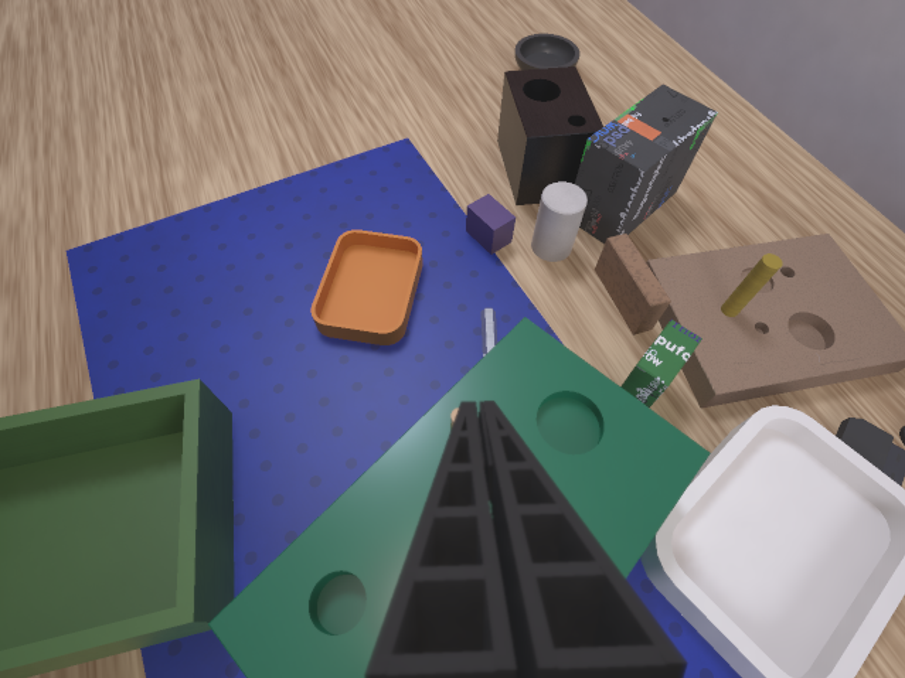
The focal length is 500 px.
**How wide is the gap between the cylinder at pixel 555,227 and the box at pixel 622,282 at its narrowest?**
about 2.1 cm

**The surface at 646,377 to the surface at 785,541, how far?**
about 11.0 cm

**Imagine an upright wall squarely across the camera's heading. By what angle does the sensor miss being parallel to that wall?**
about 59 degrees

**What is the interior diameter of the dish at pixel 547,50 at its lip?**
about 5.2 cm

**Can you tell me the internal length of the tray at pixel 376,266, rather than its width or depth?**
about 7.6 cm

